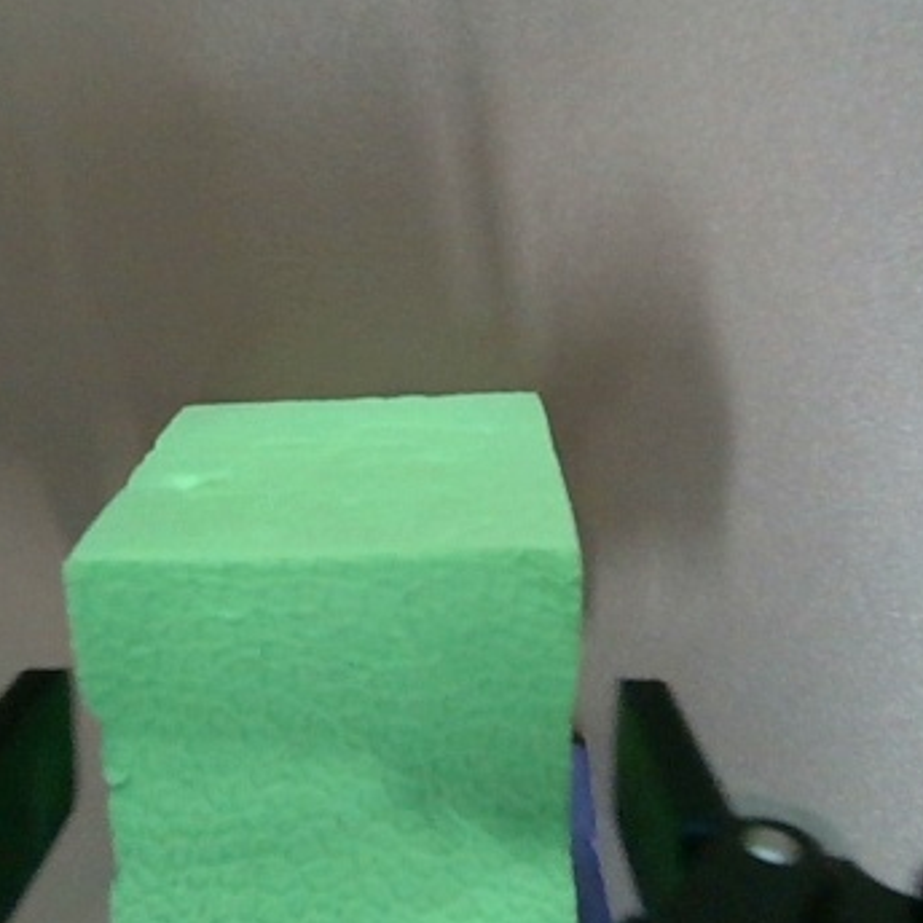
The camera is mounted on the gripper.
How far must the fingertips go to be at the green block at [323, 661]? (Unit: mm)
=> Approximately 51 mm
